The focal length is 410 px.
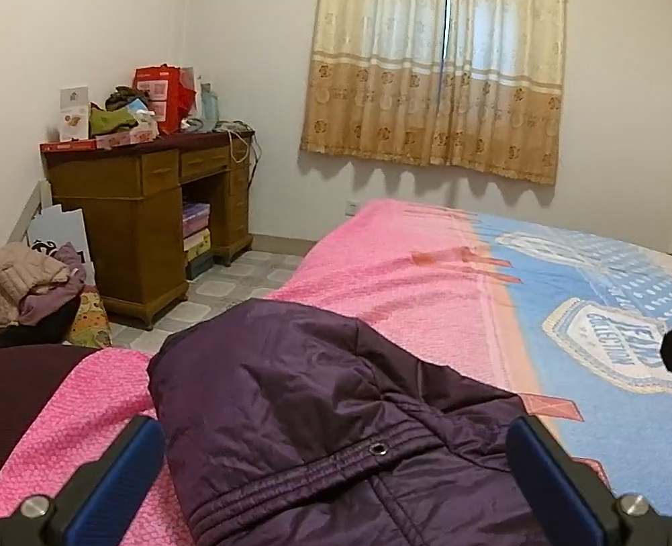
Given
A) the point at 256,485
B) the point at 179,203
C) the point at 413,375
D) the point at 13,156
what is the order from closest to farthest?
the point at 256,485 → the point at 413,375 → the point at 13,156 → the point at 179,203

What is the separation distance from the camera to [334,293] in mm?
630

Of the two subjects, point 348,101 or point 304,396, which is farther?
point 348,101

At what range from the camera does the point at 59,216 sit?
1.313m

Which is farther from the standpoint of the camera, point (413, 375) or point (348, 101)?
point (348, 101)

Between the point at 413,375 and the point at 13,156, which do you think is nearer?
the point at 413,375

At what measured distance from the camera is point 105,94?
156.9cm

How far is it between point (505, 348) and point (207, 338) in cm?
44.2

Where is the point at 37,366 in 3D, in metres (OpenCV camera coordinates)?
(-0.346, 0.102, 0.376)

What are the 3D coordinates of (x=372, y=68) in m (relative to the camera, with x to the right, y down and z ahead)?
(0.198, -1.118, 2.041)

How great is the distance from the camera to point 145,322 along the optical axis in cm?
152.7

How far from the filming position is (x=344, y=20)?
197.1cm

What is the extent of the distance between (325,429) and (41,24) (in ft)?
5.810

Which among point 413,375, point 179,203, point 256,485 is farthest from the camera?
point 179,203

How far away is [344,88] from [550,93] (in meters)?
1.174

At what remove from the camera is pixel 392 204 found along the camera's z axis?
4.604 ft

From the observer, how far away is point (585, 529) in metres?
0.060

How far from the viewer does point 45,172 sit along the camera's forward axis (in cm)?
130.7

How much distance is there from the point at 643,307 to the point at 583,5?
210.1 centimetres

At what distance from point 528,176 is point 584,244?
1.003m

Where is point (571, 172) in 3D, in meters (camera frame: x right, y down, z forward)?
(1.391, -0.615, 2.101)

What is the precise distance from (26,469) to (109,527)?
0.307 metres

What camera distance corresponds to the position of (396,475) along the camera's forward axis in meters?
0.203
